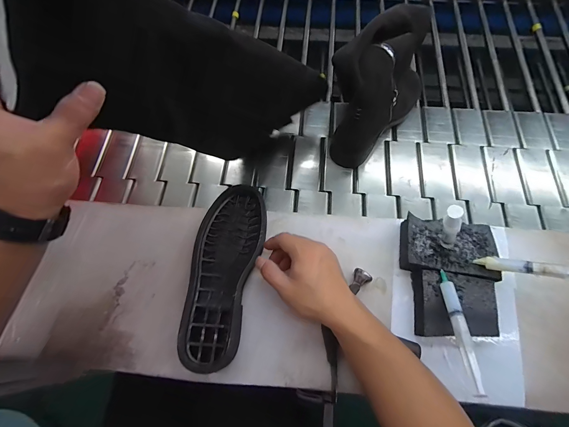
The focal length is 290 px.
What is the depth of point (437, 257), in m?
0.42
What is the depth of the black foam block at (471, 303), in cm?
41.0
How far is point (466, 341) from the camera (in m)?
0.35
